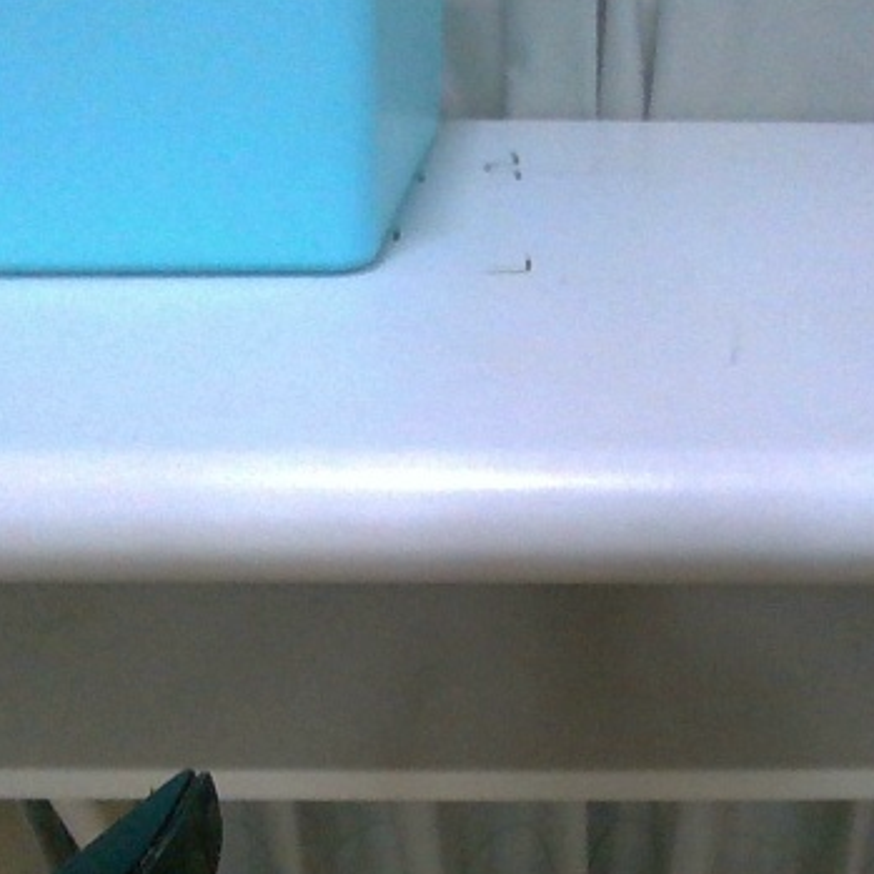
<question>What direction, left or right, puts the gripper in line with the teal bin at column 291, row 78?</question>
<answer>Left.</answer>
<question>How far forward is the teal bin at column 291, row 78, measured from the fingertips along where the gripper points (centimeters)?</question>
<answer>Roughly 23.5 centimeters.</answer>
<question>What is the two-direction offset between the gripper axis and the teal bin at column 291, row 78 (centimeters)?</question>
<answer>Left by 7.2 centimeters / up by 4.9 centimeters.</answer>
